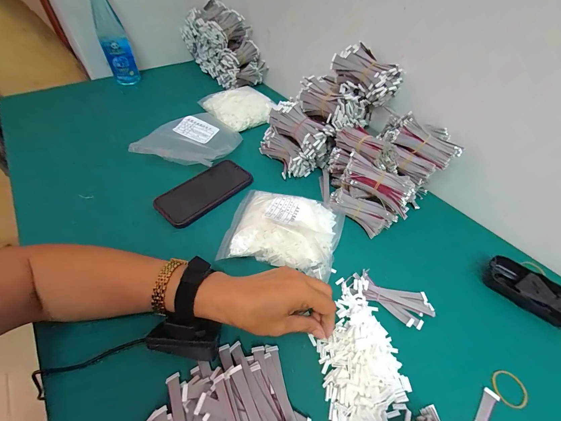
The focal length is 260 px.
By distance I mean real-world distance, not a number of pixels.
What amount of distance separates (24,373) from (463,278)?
131.5 cm

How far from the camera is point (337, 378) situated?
27.3 centimetres

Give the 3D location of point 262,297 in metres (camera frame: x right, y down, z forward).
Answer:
(-0.018, 0.086, 0.259)

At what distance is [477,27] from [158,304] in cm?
64.2

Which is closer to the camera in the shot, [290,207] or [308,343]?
[308,343]

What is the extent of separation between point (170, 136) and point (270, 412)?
1.413 feet

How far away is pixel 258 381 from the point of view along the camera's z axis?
25.8 centimetres

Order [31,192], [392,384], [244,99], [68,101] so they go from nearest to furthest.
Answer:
[392,384], [244,99], [68,101], [31,192]

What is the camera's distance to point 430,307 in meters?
0.331

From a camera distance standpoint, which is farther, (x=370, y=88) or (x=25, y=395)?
(x=25, y=395)

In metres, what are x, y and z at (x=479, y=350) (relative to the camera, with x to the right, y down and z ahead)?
(0.303, 0.212, 0.394)

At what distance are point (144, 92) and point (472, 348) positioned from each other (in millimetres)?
990

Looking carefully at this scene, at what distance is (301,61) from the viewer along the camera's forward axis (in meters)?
0.733

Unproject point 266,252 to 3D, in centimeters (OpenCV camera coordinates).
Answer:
(-1.9, 5.8, 36.1)

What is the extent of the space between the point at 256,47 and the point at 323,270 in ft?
2.149

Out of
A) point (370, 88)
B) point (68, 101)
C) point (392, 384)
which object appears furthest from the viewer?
point (68, 101)

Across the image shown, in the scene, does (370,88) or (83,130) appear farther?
(83,130)

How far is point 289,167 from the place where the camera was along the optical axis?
0.478 meters

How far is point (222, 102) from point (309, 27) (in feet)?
0.916

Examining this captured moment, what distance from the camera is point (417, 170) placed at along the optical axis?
0.400 meters

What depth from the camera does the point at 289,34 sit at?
65.4 centimetres

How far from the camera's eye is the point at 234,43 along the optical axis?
704 mm

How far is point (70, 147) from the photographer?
769 millimetres
